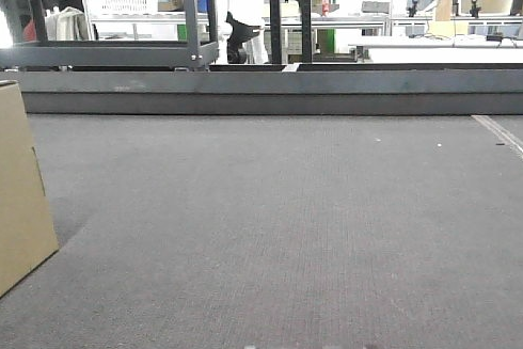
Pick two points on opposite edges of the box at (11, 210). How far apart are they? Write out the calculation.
Physical span ≈ 16.6 cm
Edge pixels: (11, 82), (11, 287)
Apparent span = 287 - 82 = 205 px
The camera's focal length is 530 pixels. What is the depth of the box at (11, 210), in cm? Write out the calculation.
Distance = focal length · physical span / apparent span = 530 · 16.6 / 205 = 42.9 cm
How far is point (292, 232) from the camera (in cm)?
51.3
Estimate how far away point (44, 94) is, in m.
1.006
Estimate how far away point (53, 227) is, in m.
0.488
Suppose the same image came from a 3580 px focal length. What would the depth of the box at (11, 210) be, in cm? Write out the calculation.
Distance = focal length · physical span / apparent span = 3580 · 16.6 / 205 = 289.9 cm
